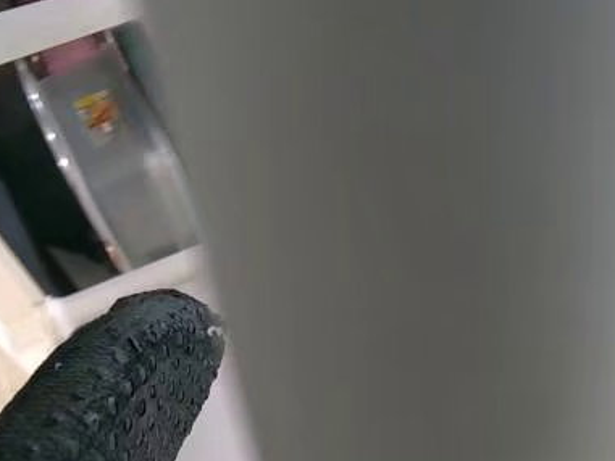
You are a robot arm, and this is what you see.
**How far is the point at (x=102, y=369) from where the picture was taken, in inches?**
2.8 in

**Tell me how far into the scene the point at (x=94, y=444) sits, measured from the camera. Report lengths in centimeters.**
6.4 cm

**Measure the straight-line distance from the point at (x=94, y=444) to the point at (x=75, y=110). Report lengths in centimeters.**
88.4 cm

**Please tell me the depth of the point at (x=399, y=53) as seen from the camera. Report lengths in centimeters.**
5.1 cm

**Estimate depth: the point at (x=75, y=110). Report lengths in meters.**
0.883 m

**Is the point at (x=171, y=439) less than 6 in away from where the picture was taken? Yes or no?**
yes

